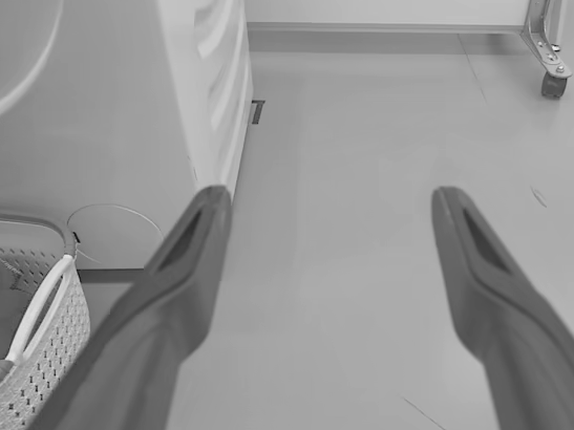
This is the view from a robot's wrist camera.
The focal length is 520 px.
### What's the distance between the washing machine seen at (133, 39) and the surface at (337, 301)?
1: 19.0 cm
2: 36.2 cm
2

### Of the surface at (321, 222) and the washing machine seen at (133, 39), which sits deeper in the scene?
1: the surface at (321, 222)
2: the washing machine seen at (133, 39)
1

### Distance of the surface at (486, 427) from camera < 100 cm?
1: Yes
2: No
1

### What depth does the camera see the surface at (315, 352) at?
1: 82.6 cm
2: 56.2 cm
2

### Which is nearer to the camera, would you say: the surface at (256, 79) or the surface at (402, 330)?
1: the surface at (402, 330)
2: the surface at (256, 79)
1

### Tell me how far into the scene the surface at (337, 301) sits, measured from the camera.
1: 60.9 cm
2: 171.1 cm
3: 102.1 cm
1

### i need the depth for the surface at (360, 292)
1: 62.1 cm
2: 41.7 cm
1

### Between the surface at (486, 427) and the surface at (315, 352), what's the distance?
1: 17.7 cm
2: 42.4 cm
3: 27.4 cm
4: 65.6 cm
1

